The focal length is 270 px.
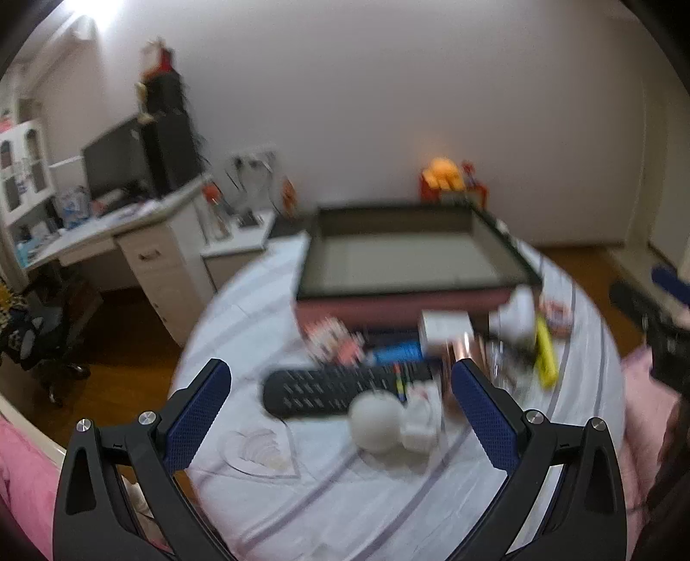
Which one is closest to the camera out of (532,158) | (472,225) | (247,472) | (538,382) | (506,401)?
(506,401)

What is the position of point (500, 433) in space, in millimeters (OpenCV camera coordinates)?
(52, 48, 65)

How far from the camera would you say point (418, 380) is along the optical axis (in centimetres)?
21.6

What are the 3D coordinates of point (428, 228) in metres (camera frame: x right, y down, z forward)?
(0.158, -0.098, 0.448)

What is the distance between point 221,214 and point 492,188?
1.52 m

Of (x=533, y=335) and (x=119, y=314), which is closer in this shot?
(x=533, y=335)

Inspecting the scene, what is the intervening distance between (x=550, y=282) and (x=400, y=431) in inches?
13.12

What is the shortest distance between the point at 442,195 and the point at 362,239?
0.92 metres

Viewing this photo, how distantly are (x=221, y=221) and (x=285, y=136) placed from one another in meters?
0.53

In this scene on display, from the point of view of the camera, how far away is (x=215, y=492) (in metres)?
0.14

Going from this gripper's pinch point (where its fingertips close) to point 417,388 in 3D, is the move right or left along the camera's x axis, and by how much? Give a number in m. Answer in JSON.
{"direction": "right", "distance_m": 0.057}

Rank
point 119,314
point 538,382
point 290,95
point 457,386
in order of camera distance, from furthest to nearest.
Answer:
1. point 119,314
2. point 290,95
3. point 538,382
4. point 457,386

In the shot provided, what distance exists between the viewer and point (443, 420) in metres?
0.19

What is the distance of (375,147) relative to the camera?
1.22 m

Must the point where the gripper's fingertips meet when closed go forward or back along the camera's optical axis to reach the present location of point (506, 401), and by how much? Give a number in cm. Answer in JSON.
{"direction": "back", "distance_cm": 5.9}

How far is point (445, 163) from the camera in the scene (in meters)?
1.11

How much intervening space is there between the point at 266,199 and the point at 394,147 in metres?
0.73

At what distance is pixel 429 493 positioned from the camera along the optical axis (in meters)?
0.14

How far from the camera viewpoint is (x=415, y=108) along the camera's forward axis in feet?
3.60

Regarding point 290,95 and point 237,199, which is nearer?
point 290,95

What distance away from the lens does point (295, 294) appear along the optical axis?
25.9cm

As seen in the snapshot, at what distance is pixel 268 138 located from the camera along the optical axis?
1.16 m

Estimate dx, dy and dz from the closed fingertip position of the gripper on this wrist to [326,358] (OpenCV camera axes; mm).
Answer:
(-11, 34, 106)

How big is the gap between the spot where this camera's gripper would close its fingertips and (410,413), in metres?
0.08

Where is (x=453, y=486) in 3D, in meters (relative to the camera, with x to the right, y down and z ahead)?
(0.084, 0.149, 0.140)

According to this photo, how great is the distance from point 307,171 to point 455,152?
0.81 metres

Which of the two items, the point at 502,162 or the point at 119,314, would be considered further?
the point at 119,314
